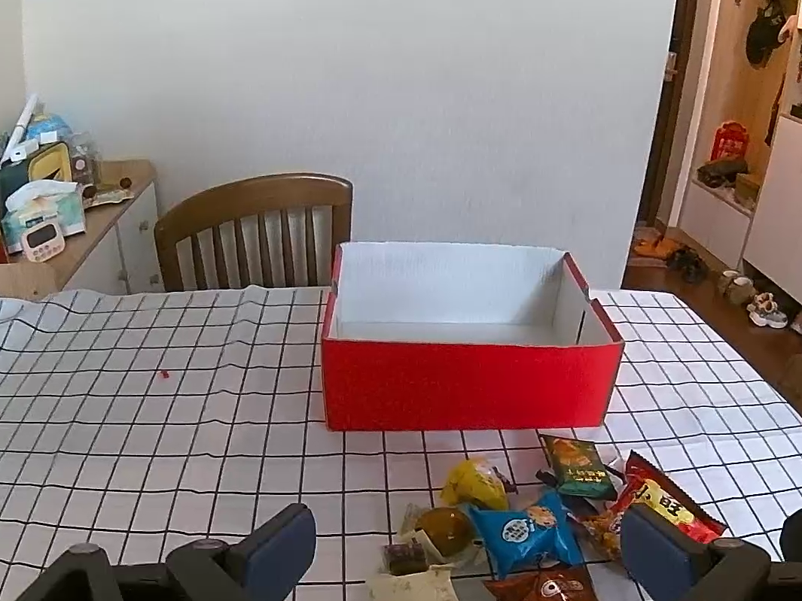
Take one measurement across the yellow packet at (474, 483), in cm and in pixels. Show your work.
True span ≈ 5.0 cm
Edge pixels: (445, 481), (505, 486)
Span in the image = √((505 − 445)² + (486 − 481)²) = 60 px
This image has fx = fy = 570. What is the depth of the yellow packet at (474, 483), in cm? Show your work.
Depth = focal length × true span ÷ span in the image = 570 × 5.0 ÷ 60 = 47.5 cm
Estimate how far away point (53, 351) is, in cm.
58.9
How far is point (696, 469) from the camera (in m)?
0.54
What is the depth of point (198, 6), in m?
0.95
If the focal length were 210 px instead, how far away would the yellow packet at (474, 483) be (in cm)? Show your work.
Depth = focal length × true span ÷ span in the image = 210 × 5.0 ÷ 60 = 17.5 cm
